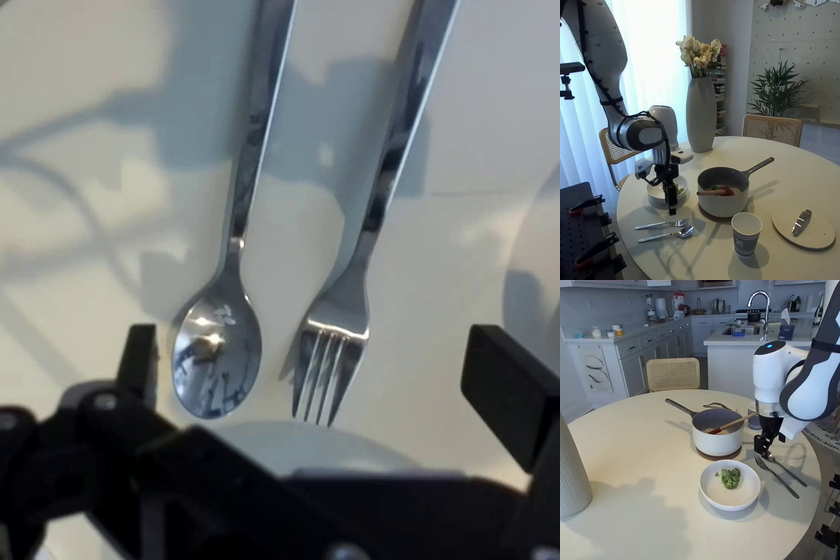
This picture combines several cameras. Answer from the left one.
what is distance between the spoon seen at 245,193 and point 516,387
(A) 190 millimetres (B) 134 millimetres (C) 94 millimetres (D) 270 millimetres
(B) 134 millimetres
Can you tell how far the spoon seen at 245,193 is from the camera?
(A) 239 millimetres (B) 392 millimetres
(A) 239 millimetres
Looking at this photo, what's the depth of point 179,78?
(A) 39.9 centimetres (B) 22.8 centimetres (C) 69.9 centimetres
(B) 22.8 centimetres
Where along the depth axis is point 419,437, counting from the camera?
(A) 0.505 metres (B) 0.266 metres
(B) 0.266 metres
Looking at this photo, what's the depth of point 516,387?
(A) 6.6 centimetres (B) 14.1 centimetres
(B) 14.1 centimetres
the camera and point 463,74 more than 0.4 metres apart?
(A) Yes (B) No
(B) No
